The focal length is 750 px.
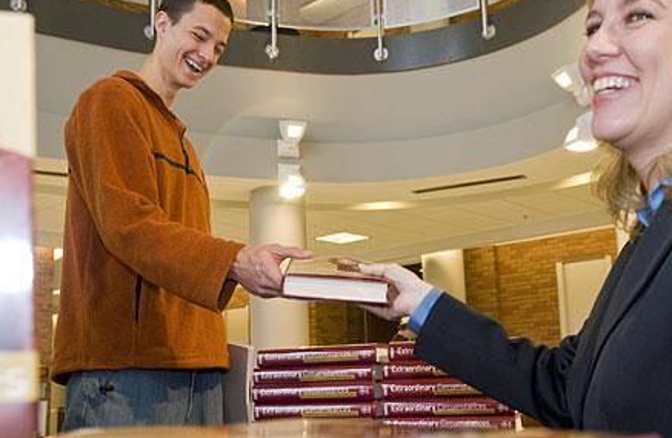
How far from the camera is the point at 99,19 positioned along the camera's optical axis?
496 cm

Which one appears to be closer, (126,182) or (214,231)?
(126,182)

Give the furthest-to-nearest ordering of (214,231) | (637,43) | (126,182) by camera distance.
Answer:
(214,231), (126,182), (637,43)

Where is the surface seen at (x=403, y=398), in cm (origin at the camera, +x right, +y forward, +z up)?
(29, 324, -78)

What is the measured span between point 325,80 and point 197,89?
976 mm

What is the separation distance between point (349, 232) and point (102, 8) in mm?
5654

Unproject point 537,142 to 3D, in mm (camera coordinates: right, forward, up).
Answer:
(1695, 6343, 647)

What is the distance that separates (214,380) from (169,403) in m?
0.13

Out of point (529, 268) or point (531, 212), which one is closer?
point (531, 212)

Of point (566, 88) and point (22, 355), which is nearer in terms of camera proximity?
point (22, 355)

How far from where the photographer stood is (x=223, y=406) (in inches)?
58.2

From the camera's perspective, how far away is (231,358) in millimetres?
1485

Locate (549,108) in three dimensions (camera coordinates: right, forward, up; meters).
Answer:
(1.77, 6.23, 0.91)

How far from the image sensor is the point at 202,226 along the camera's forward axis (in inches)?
58.9

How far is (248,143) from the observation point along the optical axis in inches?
265

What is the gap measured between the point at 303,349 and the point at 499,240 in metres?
7.28

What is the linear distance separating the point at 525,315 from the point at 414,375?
979 centimetres

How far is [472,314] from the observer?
41.4 inches

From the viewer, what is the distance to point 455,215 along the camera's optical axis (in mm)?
9311

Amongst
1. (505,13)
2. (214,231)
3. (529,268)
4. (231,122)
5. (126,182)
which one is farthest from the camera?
(529,268)

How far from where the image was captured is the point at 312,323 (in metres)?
14.7

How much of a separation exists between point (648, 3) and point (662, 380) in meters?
0.50

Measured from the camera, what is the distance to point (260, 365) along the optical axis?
3.51 meters
